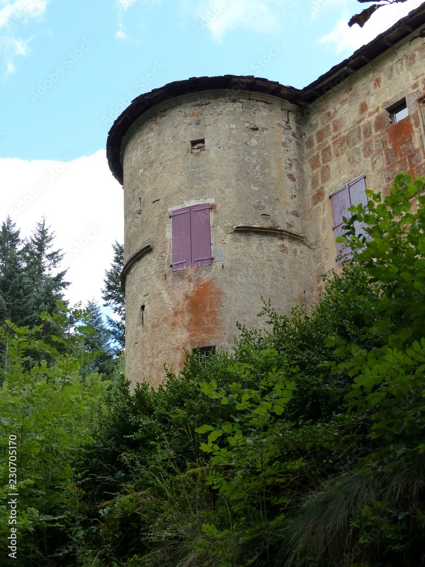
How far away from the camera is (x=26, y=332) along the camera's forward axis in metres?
7.63

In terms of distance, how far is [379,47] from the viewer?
13.3m

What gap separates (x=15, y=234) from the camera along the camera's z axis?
31453mm

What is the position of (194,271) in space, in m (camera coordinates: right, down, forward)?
(-0.33, -0.23, 13.21)

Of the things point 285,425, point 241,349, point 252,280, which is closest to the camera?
point 285,425

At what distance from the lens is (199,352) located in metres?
12.2

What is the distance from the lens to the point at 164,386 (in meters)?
12.2

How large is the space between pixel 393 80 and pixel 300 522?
9.64 meters

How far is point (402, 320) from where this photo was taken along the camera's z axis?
18.6ft

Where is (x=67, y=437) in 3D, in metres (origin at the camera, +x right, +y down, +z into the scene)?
(-1.55, 1.64, 7.59)

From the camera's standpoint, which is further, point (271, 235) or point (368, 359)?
point (271, 235)

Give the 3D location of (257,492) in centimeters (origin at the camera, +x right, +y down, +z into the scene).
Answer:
(40, 185, 629)

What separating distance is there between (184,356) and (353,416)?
6753 mm

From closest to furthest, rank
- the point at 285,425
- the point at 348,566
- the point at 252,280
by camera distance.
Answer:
the point at 348,566 → the point at 285,425 → the point at 252,280

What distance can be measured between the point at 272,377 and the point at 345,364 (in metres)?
0.96

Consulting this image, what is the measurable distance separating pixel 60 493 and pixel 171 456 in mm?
1289

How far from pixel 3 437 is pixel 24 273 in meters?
21.7

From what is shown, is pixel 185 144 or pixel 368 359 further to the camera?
pixel 185 144

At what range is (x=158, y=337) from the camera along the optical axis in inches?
514

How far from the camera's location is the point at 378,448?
6.04 metres

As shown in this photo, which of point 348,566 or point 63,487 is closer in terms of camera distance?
point 348,566

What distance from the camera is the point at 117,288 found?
31.0 metres

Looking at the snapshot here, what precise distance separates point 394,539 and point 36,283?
1010 inches
